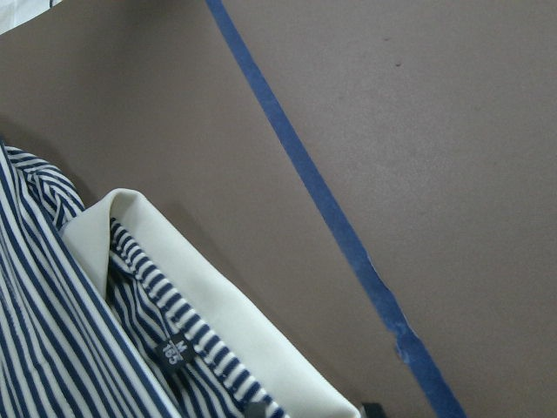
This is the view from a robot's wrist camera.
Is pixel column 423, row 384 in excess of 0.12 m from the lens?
Yes
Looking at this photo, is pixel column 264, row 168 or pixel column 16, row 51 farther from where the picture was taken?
Pixel column 16, row 51
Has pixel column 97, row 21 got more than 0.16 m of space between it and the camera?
Yes
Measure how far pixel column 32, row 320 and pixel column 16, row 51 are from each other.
0.241 m
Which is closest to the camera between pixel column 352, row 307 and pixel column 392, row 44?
Pixel column 352, row 307
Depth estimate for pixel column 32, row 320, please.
0.189 m
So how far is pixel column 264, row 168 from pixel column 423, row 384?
0.129 m
